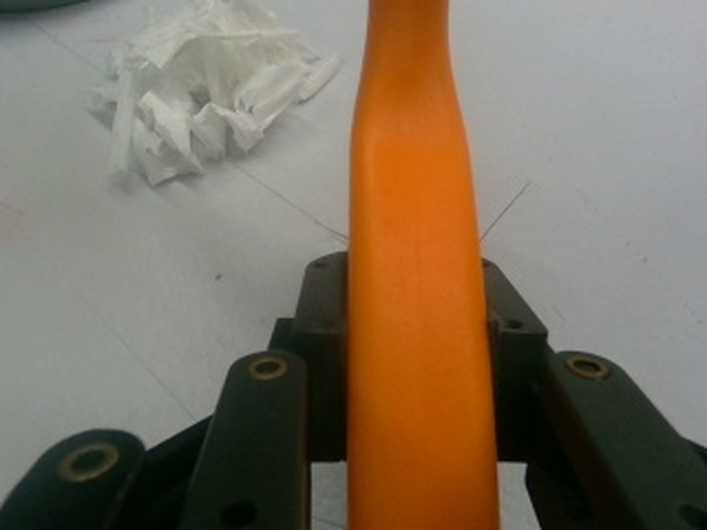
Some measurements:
Locate the orange brush handle and estimate the distance from the camera (cm).
=> (x=418, y=274), 8 centimeters
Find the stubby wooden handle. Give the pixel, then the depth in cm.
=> not in this picture
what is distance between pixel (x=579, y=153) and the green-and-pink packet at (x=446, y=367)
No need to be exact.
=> not found
